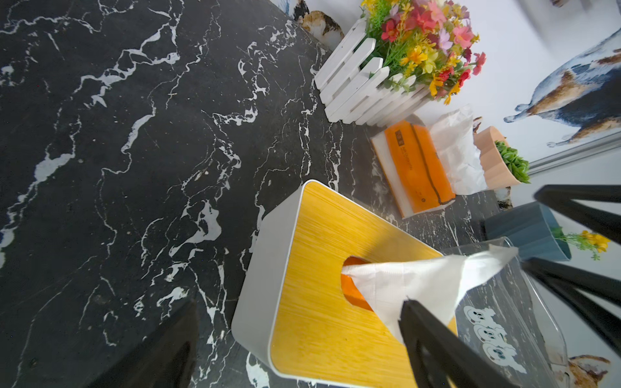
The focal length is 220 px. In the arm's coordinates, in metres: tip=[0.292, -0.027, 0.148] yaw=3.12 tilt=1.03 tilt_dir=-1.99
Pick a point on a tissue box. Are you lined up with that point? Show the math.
Tissue box: at (322, 269)
Going straight down, the gripper lands at: (221, 306)
Offset right in the picture ~ 0.045 m
Offset up in the picture ~ 0.024 m
Picture right, in the arm's axes = (cos(yaw), sin(yaw)) = (cos(3.12), sin(3.12)) = (-1.000, 0.022)
Picture up, in the arm's axes = (-sin(yaw), cos(yaw)) = (-0.022, -1.000)
Move = offset right * picture right + offset up * picture up = 0.045 * (-1.000, 0.022) + 0.024 * (-0.022, -1.000) = (-0.046, -0.023) m
Target = tip + move = (0.292, -0.027) + (-0.046, -0.023) = (0.246, -0.050) m
Distance to move = sqrt((-0.046)**2 + (-0.023)**2) = 0.051 m
Lined up (within 0.02 m)? 0.051 >= 0.02, so no
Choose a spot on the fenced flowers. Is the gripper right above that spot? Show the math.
Fenced flowers: at (363, 83)
Going straight down, the gripper lands at: (221, 306)
Offset right in the picture ~ 0.136 m
Offset up in the picture ~ 0.271 m
Picture right, in the arm's axes = (cos(yaw), sin(yaw)) = (cos(3.12), sin(3.12)) = (-1.000, 0.022)
Picture up, in the arm's axes = (-sin(yaw), cos(yaw)) = (-0.022, -1.000)
Move = offset right * picture right + offset up * picture up = 0.136 * (-1.000, 0.022) + 0.271 * (-0.022, -1.000) = (-0.142, -0.268) m
Target = tip + move = (0.292, -0.027) + (-0.142, -0.268) = (0.150, -0.295) m
Distance to move = sqrt((-0.142)**2 + (-0.268)**2) = 0.303 m
Lined up (within 0.02 m)? 0.303 >= 0.02, so no
